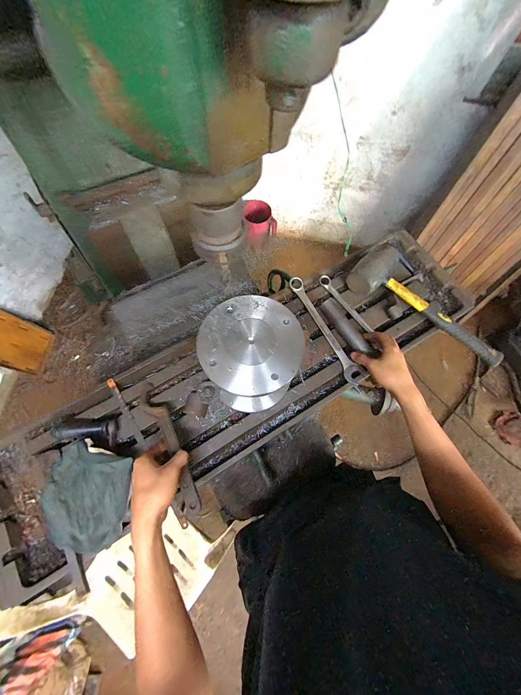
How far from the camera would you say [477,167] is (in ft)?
3.347

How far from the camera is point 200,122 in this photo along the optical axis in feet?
0.464

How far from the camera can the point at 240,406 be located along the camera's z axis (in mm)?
645

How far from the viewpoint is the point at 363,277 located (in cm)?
61.1

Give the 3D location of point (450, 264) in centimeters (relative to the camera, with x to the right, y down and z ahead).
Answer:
(88.7, -38.8, 132.8)

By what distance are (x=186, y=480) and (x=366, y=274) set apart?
525 mm

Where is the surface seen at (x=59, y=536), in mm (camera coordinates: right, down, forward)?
(-322, 301, 454)

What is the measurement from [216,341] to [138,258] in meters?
0.480

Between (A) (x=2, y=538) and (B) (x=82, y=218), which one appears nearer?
(A) (x=2, y=538)

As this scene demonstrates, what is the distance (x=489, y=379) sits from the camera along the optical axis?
157.0 cm

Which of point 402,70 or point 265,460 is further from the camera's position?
point 402,70

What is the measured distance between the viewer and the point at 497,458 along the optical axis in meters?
1.409

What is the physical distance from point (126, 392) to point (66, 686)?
1262mm

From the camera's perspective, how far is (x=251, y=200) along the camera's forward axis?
5.258 ft

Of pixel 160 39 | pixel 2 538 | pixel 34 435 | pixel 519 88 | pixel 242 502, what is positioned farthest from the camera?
pixel 519 88

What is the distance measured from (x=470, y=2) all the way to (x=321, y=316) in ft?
3.674

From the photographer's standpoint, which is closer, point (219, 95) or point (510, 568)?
point (219, 95)

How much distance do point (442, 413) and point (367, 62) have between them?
60.54 inches

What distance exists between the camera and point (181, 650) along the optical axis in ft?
1.088

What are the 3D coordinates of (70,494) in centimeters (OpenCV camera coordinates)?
(-32.4, 24.9, 48.3)

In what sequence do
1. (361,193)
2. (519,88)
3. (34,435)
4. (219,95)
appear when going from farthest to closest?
(361,193)
(519,88)
(34,435)
(219,95)

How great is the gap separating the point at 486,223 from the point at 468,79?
0.499 metres

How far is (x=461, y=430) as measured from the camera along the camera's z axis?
1496mm
